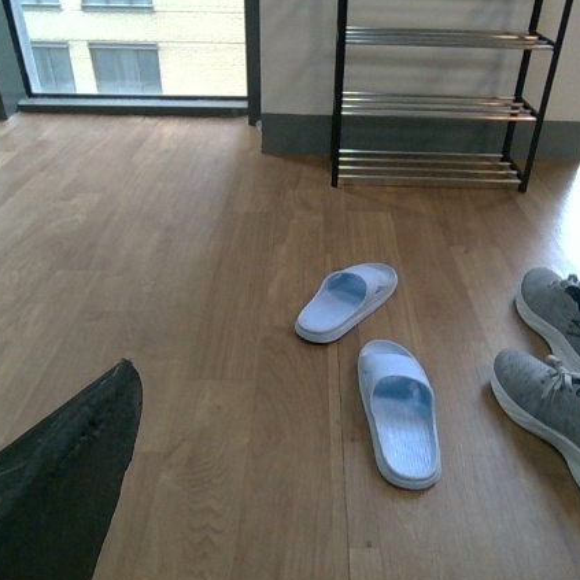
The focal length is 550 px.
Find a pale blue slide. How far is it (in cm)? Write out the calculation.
Location: (394, 381)
Edge pixels: (369, 421), (434, 406)
Apparent size = √((434 − 369)² + (421 − 406)²) = 67 px
True size ≈ 8.9 cm
Distance = focal length × true size ÷ apparent size = 550 × 8.9 ÷ 67 = 73.1 cm
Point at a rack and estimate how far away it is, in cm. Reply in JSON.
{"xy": [354, 165], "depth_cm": 148.2}
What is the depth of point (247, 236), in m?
1.155
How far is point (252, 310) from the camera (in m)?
0.929
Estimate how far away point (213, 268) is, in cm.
104.5
